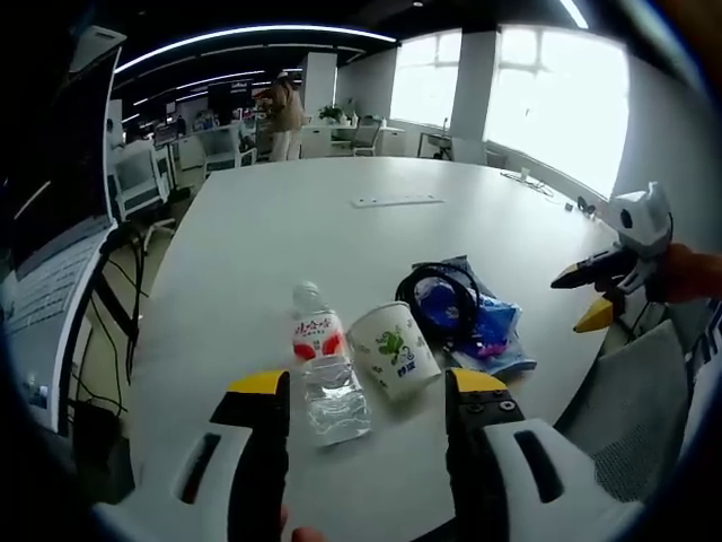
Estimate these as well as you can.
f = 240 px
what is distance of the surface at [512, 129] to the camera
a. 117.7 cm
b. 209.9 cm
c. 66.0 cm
b
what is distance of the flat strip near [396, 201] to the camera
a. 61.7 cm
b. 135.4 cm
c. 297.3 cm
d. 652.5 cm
a
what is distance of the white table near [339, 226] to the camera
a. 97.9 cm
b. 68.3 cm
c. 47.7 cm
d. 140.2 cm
c
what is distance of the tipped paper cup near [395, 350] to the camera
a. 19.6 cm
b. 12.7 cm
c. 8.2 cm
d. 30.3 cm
a
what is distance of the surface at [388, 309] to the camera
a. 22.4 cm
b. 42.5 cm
a
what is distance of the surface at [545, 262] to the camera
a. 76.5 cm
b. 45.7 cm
b
